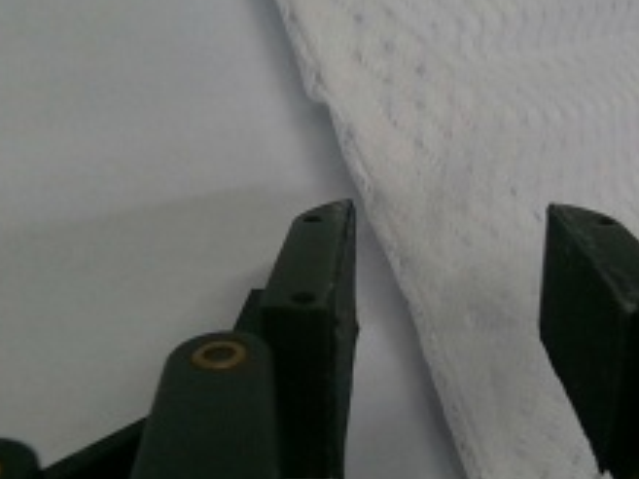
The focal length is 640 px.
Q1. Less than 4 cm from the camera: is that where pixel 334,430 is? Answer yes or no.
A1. No.

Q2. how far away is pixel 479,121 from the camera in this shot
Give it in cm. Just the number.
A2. 14.3

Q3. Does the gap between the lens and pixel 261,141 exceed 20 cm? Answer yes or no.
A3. No.

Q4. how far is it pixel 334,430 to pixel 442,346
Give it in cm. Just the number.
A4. 3.4

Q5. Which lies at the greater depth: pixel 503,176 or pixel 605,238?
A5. pixel 503,176

